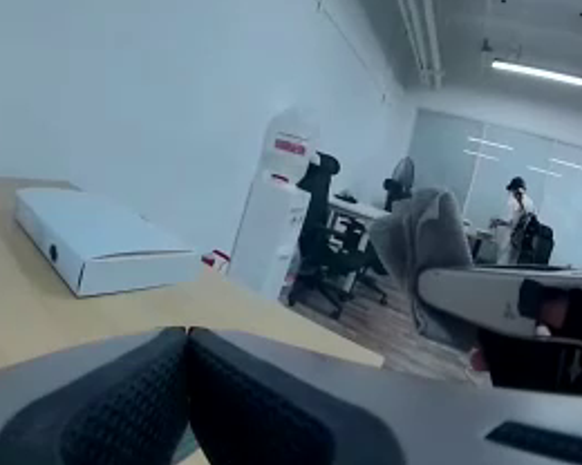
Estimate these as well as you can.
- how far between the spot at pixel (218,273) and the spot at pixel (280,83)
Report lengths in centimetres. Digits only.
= 163
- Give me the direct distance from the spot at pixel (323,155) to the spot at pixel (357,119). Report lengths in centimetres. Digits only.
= 100
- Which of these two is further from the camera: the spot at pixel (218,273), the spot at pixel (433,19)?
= spot at pixel (433,19)
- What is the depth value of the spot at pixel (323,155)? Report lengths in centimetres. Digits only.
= 271
